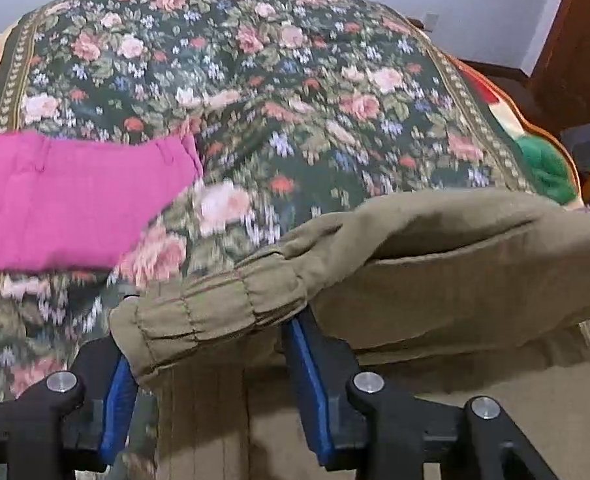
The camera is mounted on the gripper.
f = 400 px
What distance is the floral quilt near (252, 79) from the camera at? Round it. Write numbers in words.
fifty-six centimetres
Distance of pixel (419, 148) from the lens? Round it. Write numbers in words.
fifty-one centimetres
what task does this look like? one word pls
folding
From the camera, how far is the folded pink garment near (76, 203)? Round it. Write numbers in words.
thirty-seven centimetres
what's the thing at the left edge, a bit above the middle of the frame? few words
folded bright pink cloth
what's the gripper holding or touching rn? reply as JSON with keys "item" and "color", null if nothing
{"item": "cloth", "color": "khaki"}
Give me the range from the camera to pixel (440, 41). Round it. Write numbers in words.
one hundred seventy-eight centimetres
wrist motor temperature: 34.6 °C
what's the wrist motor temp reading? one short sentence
The wrist motor is at 34.6 °C.
